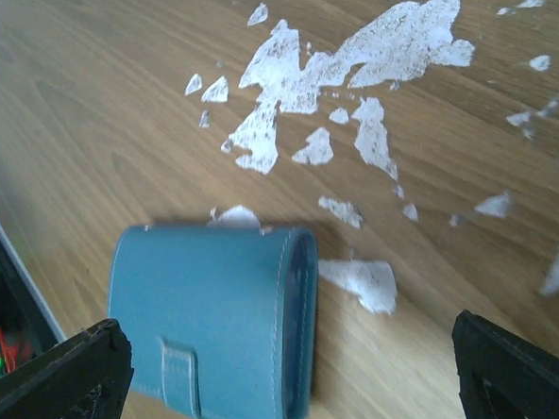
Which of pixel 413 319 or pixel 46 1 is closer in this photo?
pixel 413 319

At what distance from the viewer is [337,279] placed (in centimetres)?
13.8

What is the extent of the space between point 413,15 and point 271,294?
107 mm

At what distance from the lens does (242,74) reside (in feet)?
0.55

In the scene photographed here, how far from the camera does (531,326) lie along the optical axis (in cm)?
10.2

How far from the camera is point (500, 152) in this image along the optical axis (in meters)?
0.11

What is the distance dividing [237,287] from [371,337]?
0.169ft

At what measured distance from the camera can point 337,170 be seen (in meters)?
0.14

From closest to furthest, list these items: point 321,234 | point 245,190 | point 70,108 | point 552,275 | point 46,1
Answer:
point 552,275 < point 321,234 < point 245,190 < point 70,108 < point 46,1

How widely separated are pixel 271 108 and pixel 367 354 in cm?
10.4

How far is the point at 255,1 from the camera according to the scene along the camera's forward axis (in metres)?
0.16

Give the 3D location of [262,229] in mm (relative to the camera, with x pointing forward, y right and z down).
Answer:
(143, -6, 8)

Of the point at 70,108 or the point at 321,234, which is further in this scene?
the point at 70,108

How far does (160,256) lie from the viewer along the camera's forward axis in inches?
6.46

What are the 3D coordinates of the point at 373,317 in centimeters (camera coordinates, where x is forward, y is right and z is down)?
(12.9, 3.3, 3.8)

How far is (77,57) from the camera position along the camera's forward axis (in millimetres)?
253

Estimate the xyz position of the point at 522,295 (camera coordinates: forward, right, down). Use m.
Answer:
(0.103, 0.070, 0.025)

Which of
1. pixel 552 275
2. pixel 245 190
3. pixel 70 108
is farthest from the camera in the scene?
pixel 70 108

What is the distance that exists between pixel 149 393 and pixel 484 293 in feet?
0.47

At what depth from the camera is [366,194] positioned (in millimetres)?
131

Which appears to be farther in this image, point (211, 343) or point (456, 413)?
point (211, 343)

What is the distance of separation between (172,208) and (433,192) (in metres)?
0.13

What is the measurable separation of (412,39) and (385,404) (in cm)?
12.6
